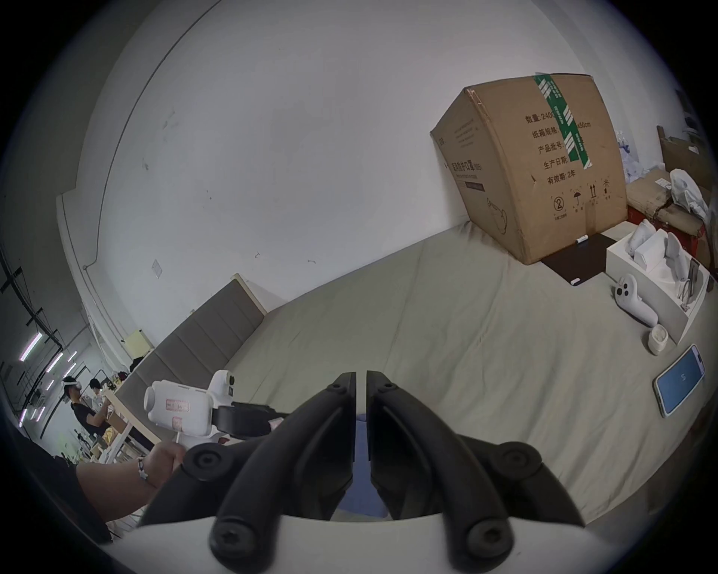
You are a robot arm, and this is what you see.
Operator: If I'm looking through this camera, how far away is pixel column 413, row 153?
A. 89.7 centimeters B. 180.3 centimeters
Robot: A
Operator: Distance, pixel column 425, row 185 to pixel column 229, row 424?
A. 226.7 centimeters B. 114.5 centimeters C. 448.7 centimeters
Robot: B
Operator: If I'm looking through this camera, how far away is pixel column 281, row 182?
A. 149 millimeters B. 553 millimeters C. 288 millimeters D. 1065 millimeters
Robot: D
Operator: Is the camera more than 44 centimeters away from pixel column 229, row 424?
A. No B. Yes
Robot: A
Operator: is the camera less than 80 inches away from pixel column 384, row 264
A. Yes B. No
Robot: A
